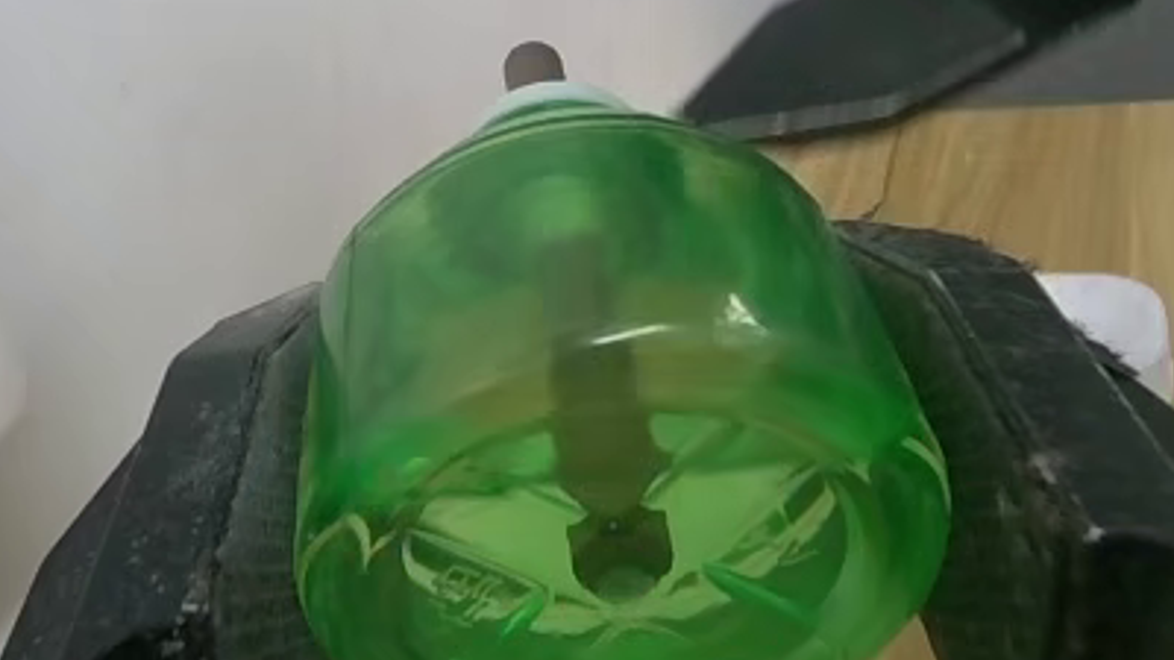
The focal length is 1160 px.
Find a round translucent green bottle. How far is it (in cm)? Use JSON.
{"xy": [623, 479], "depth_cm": 7.4}
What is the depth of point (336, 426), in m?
0.07
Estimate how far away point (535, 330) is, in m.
0.07
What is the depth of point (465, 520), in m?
0.07
